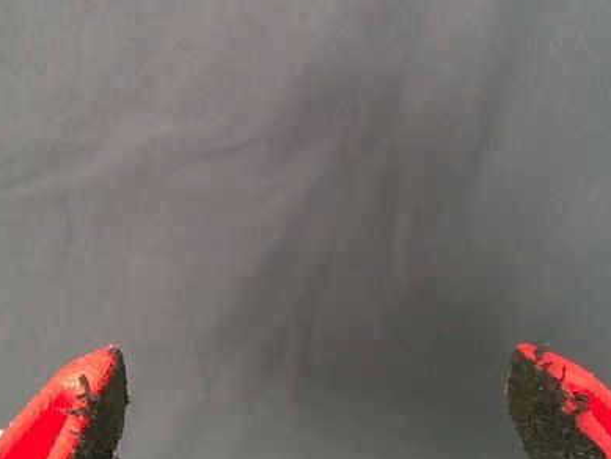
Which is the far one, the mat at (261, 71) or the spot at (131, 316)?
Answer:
spot at (131, 316)
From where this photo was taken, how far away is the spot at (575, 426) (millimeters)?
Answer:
82
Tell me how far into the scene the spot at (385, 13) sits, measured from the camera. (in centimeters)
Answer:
17.5
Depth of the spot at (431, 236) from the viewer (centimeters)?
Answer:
20.4
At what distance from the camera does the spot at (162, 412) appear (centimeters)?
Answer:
22.2
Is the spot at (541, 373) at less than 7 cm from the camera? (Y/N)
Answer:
N
